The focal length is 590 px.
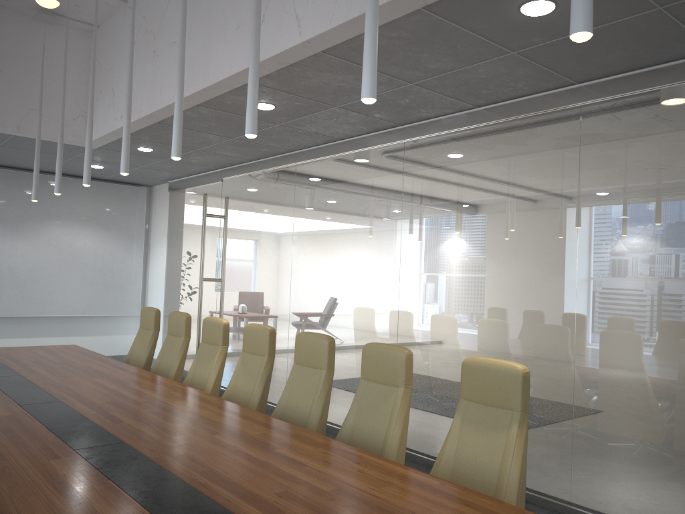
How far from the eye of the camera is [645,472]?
4.33m

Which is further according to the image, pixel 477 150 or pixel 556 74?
pixel 477 150

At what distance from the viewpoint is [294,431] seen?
3.61 metres

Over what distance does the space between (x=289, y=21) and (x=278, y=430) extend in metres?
2.86

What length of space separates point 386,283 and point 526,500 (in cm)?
254

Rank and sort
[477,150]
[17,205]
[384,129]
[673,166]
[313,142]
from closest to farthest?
[673,166], [477,150], [384,129], [313,142], [17,205]

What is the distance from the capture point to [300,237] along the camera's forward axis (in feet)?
25.4

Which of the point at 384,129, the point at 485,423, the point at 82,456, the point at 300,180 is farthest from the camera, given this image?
the point at 300,180

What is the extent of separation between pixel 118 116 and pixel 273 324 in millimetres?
3289

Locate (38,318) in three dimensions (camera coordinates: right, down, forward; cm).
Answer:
(-536, 108, 1046)

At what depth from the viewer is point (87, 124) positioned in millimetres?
5710

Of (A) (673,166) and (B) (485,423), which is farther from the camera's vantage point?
(A) (673,166)

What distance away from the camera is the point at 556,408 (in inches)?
193

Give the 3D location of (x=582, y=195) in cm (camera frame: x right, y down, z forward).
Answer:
(195, -50, 482)

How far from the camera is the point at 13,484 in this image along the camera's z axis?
254cm

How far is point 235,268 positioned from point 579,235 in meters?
5.48

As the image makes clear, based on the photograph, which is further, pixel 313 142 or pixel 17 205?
pixel 17 205

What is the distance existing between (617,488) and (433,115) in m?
3.67

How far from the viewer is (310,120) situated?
6.33 m

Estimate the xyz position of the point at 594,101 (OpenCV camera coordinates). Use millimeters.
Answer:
(2033, -1256, 4789)

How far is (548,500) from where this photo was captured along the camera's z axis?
4.89 m

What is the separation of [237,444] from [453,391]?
2956 mm

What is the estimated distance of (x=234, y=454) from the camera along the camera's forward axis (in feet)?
10.2
